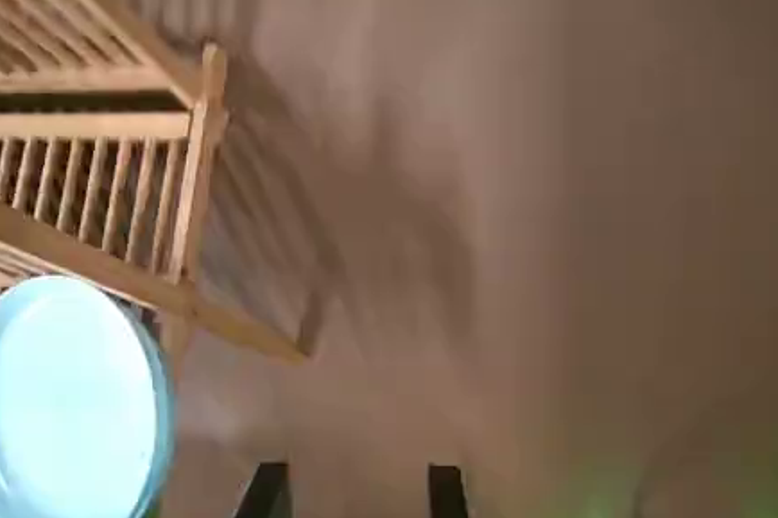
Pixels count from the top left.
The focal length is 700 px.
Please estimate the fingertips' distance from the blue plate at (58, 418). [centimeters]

Around 41.1 cm, I'd say.

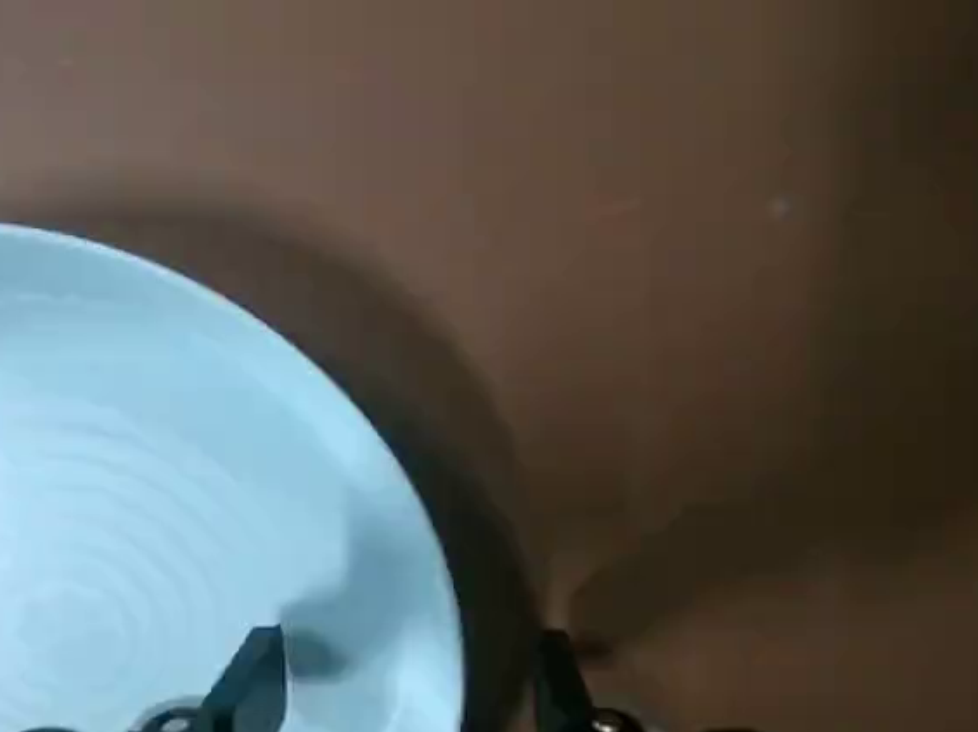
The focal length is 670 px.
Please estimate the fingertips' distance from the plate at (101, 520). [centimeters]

Around 7.5 cm, I'd say.

